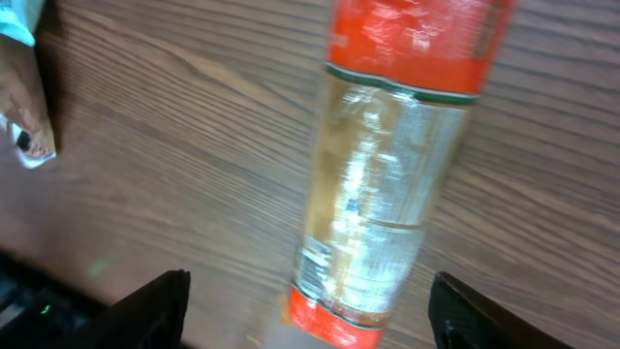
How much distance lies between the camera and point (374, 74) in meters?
0.15

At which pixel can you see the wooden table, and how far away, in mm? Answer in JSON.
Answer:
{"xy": [166, 136], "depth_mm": 260}

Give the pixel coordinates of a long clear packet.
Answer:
(388,184)

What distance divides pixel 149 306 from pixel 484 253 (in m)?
0.22

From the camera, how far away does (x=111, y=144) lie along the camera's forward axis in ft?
0.93

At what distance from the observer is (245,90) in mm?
220

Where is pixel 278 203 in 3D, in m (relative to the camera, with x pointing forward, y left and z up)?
(0.256, 0.023, -0.024)

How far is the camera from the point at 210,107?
0.23 m

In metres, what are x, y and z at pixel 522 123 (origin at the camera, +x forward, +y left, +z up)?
(0.177, -0.123, 0.028)

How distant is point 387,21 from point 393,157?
0.07 metres

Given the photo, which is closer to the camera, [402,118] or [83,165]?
[402,118]

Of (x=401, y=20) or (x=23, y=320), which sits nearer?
(x=401, y=20)

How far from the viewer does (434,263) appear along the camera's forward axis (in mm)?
237

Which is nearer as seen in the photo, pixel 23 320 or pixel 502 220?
pixel 502 220

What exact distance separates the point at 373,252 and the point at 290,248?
9.6cm

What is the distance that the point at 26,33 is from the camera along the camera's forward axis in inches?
8.36

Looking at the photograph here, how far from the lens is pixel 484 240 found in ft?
0.71

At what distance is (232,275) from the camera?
0.32 metres

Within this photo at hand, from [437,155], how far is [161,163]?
0.23m
